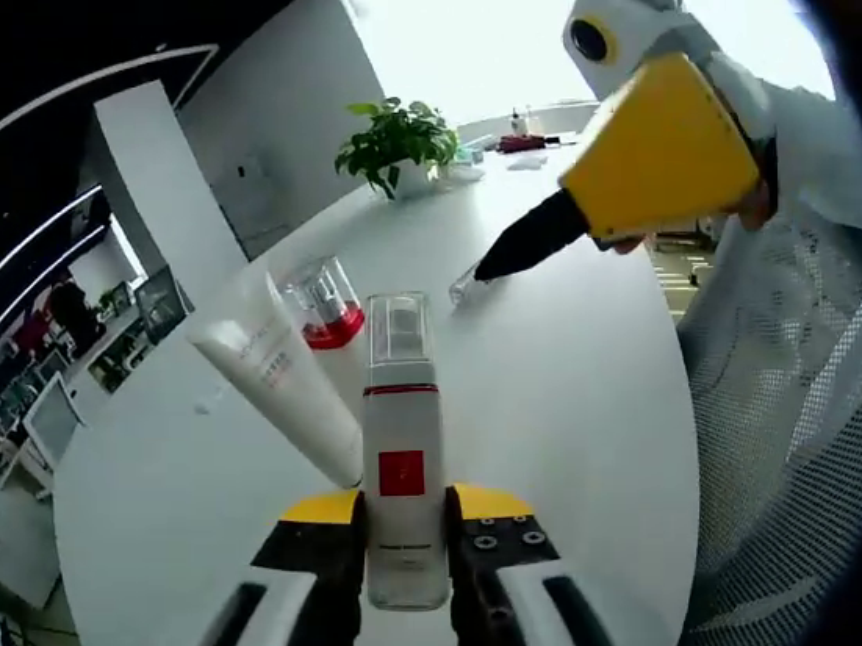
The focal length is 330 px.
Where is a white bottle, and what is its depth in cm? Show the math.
Position in the image: (404, 424)
Opposite edges: (365, 452), (442, 450)
Apparent size = √((442 - 365)² + (452 - 450)²) = 77 px
Physical size ≈ 2.5 cm
Distance = focal length · physical size / apparent size = 330 · 2.5 / 77 = 10.7 cm
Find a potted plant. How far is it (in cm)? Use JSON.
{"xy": [407, 143], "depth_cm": 86.3}
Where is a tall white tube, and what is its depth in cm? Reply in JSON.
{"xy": [254, 344], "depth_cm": 15.9}
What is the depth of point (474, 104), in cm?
189.7
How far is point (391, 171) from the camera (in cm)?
91.4
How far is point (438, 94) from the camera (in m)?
1.94
